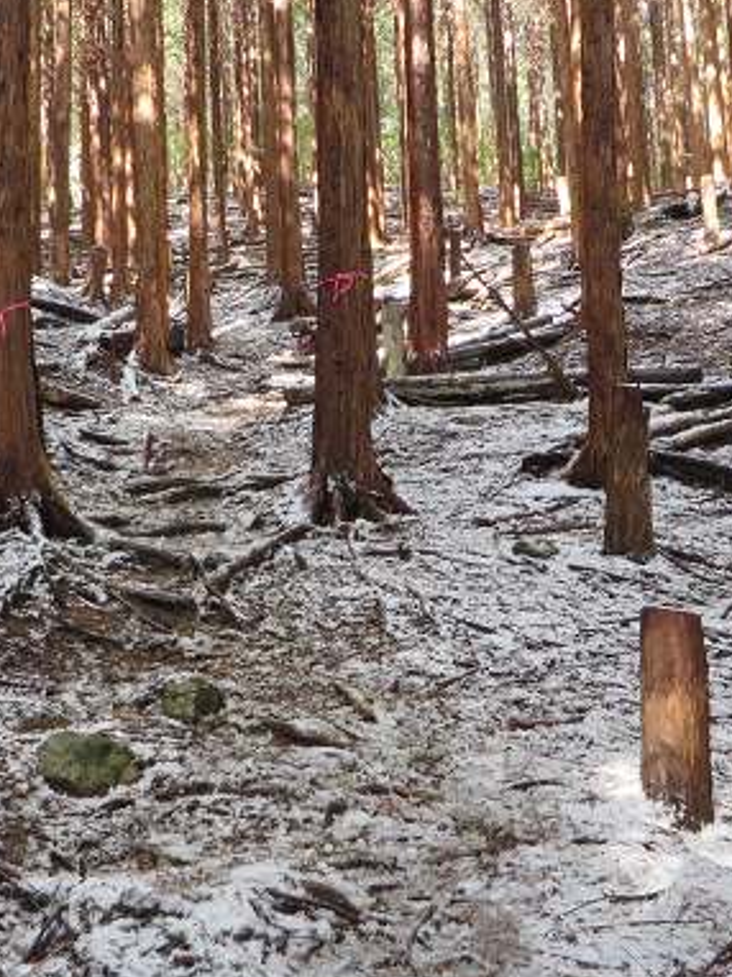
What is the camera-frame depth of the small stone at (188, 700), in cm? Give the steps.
Opposite edges: (153, 700), (225, 700)
Real size parallel to the image plane ~ 33.6 cm
Size in pixels = 225 - 153 = 72 px
Focal length ~ 1040 px
Distance from the camera = focal length * real size / size in pixels = 1040 * 33.6 / 72 = 485.3 cm
